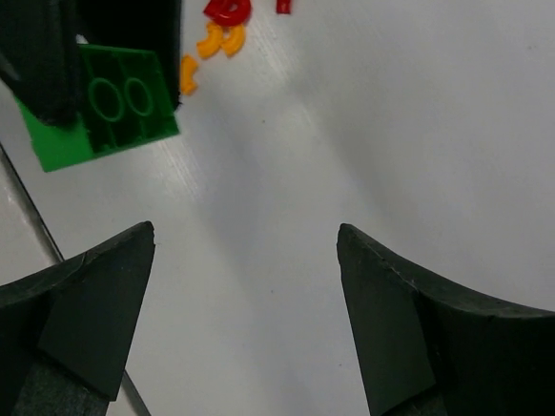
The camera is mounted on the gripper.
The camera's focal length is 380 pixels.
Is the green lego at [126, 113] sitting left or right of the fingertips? left
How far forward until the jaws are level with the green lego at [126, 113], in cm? 1.3
